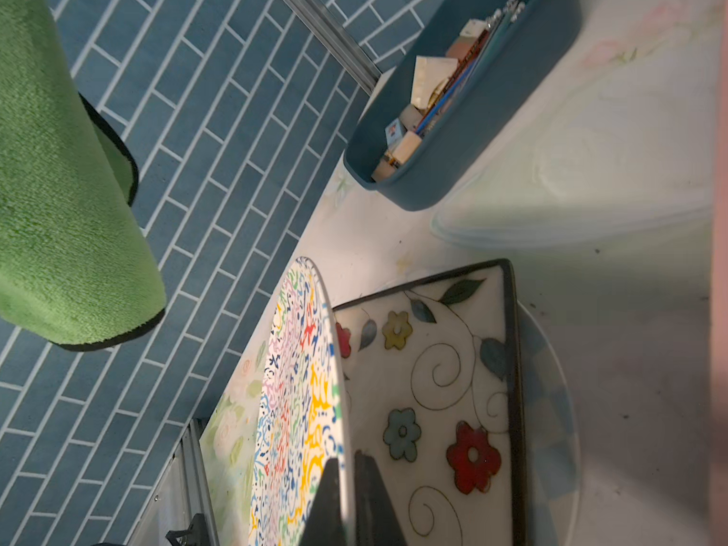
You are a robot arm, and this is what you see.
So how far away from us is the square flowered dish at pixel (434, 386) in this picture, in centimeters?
23
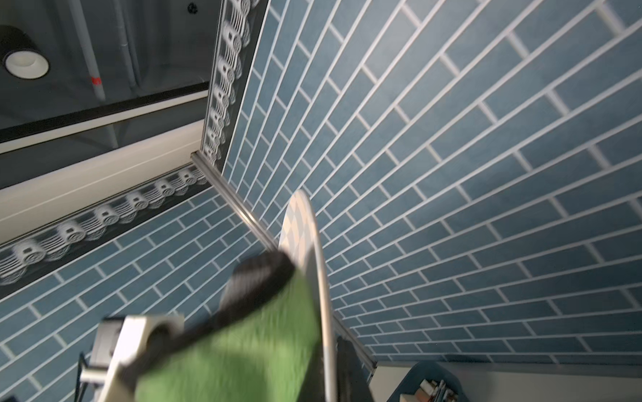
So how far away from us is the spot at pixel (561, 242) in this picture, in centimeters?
36
